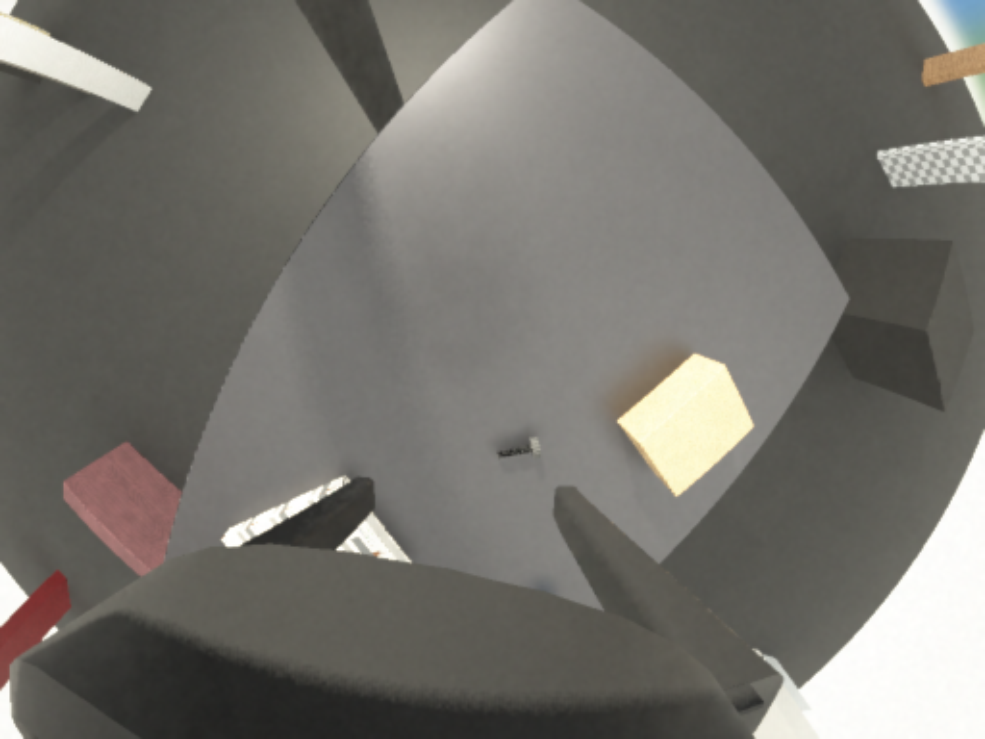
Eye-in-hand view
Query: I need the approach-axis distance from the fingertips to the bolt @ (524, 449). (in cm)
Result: 19.1 cm
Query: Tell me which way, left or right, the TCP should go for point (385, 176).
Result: Left
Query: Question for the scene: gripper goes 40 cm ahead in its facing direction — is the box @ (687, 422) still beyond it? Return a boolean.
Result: False
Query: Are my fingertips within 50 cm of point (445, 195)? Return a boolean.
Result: True
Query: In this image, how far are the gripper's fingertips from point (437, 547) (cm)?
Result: 26.4 cm
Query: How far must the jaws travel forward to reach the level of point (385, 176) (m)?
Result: 0.148 m
